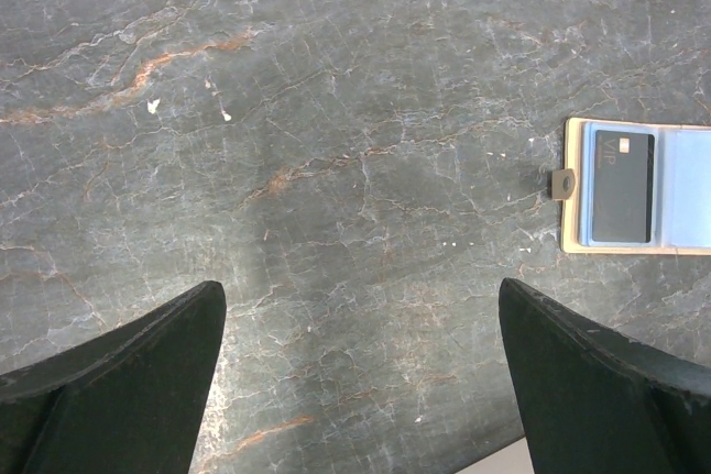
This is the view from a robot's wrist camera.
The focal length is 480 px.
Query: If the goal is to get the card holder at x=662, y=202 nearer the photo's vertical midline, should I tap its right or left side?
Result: Right
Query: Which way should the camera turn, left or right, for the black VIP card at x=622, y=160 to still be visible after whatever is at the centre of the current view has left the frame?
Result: Right
